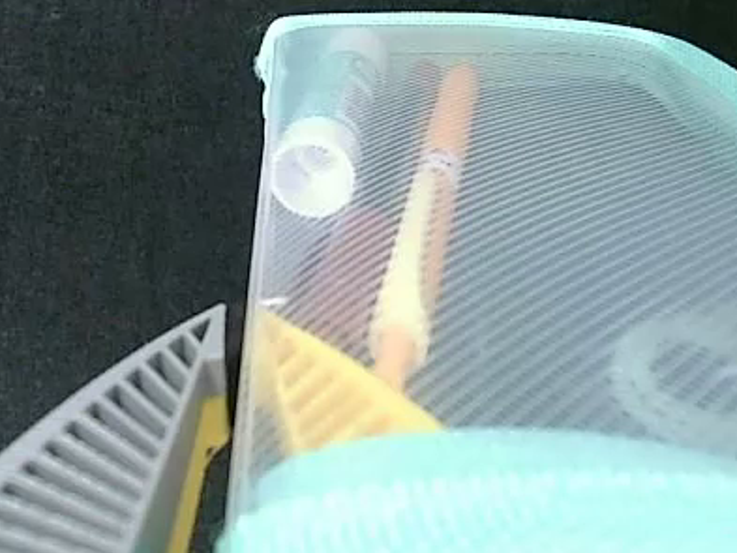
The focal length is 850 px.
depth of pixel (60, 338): 236mm
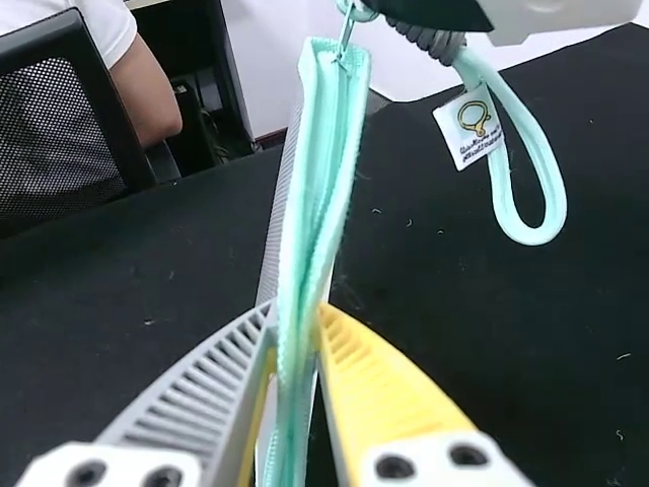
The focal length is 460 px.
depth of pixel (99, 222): 478mm
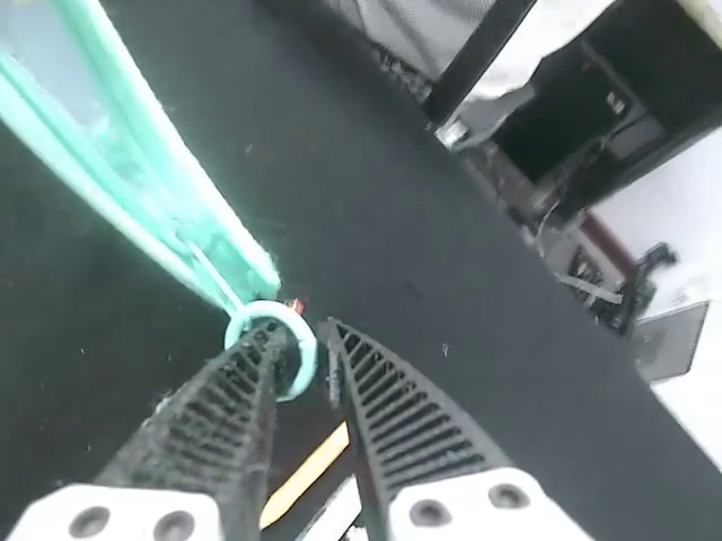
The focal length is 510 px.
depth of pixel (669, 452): 434mm
